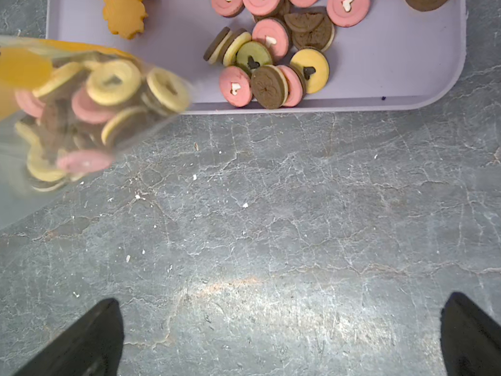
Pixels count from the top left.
Ignoring sideways offset, the lilac tray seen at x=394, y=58 is ahead of the fingertips along the tool axis by 0.17m.
Before approaching the lilac tray, the arm must first move 0.08m right and 0.03m up.
